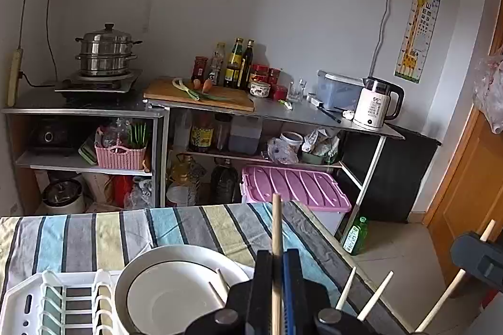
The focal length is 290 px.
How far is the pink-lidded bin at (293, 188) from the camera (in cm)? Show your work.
Physical size ≈ 57.9 cm
Edges: (242, 172), (349, 210)
Size in the image = √((349 − 242)² + (210 − 172)²) = 114 px
Distance = focal length × physical size / size in the image = 290 × 57.9 / 114 = 147.3 cm
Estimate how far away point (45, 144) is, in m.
1.005
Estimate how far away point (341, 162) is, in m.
1.743
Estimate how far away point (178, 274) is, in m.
0.320
